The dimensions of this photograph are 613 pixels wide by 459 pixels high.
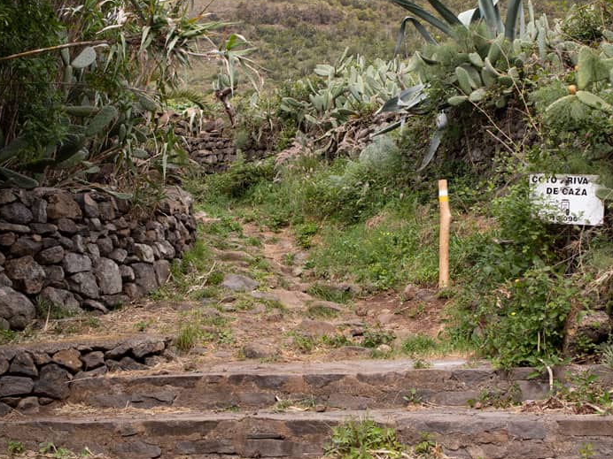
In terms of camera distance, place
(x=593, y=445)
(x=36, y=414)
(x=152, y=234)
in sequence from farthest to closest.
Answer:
1. (x=152, y=234)
2. (x=36, y=414)
3. (x=593, y=445)

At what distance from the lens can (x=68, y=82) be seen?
6.59 m

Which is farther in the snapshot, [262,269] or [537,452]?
[262,269]

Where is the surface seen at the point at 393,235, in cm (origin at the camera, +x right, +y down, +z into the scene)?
(100, 7, 839)

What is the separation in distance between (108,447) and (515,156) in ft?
12.8

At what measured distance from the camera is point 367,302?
7609mm

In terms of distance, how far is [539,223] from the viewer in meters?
5.43

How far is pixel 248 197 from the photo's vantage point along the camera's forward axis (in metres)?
12.3

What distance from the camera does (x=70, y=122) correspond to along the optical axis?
671cm

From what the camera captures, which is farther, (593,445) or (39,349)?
(39,349)

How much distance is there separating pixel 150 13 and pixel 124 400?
146 inches

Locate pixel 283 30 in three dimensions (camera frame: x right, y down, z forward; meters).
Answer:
(-0.81, -7.32, 27.31)

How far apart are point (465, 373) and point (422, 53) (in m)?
4.67

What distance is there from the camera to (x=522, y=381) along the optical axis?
4655 mm

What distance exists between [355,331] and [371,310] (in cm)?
83

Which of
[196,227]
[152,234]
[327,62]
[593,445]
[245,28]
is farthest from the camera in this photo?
[245,28]

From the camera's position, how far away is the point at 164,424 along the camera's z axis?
15.2ft

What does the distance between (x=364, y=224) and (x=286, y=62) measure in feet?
51.1

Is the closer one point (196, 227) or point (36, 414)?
point (36, 414)

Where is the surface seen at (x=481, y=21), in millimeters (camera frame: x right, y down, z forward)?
(1911, -2273, 7999)

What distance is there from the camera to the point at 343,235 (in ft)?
30.7

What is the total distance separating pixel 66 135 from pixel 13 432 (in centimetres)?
265

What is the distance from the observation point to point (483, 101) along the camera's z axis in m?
7.91
